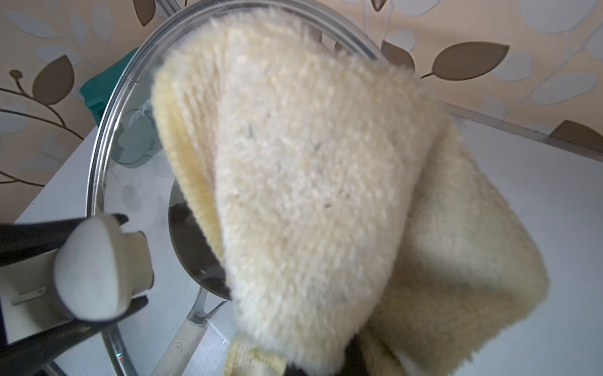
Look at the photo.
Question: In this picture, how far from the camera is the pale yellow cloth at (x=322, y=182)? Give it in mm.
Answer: 61 mm

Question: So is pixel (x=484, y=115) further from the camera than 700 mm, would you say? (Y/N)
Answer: N

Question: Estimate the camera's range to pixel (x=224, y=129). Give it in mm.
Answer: 65 mm

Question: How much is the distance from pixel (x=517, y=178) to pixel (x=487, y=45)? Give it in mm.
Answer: 211 mm

